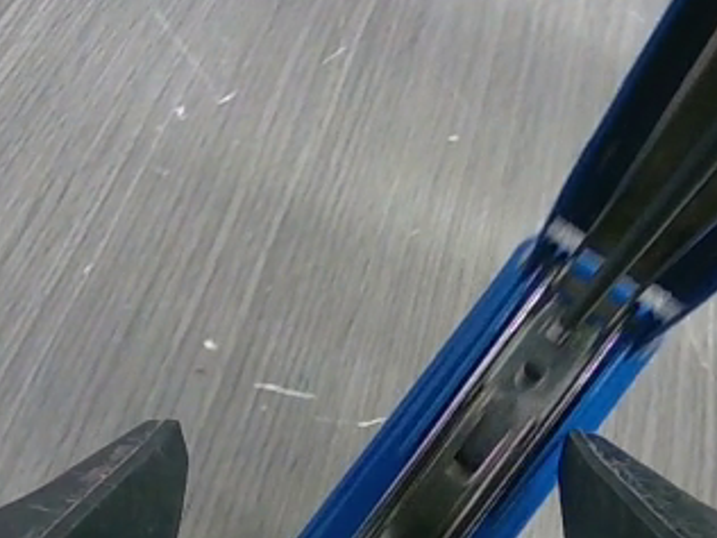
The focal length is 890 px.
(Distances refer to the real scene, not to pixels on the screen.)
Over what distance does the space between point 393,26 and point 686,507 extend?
27.7 centimetres

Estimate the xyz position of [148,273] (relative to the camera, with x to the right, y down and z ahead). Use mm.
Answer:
(-61, 2, 262)

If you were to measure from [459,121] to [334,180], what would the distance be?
0.059 metres

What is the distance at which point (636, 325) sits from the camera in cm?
13.2

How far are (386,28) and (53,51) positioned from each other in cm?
12.3

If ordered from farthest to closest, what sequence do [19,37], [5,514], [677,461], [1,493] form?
[19,37] → [677,461] → [1,493] → [5,514]

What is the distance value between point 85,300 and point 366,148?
0.366 feet

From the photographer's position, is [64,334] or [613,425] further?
[613,425]

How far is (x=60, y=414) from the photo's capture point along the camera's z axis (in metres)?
0.232

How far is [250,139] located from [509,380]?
18.5 cm

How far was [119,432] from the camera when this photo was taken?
0.234 metres

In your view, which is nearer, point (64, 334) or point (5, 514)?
point (5, 514)

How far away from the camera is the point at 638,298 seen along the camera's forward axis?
130 millimetres

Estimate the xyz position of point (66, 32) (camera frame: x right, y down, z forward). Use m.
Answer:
(-0.097, -0.078, 0.305)

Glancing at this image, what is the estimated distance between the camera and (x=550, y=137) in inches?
13.35

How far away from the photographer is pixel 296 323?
26.6cm

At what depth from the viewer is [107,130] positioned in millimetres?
288

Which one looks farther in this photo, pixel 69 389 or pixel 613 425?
pixel 613 425

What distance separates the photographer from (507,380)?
0.136 m

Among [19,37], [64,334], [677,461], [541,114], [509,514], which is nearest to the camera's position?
[509,514]

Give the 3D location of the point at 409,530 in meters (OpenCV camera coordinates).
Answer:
(0.008, 0.040, 0.135)

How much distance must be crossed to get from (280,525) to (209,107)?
144 mm

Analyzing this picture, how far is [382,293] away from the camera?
0.919ft
